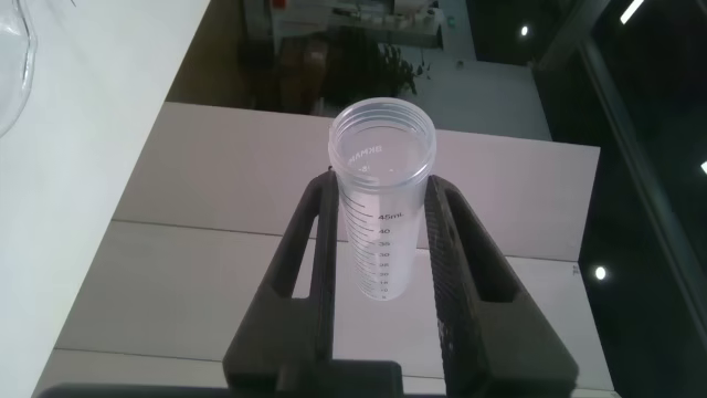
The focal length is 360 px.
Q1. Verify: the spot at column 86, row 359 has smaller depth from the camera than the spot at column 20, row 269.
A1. No.

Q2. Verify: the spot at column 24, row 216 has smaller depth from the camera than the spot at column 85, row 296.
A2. Yes.

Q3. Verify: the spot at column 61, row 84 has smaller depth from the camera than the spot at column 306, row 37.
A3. Yes.

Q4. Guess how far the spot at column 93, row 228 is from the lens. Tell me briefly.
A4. 303 mm.

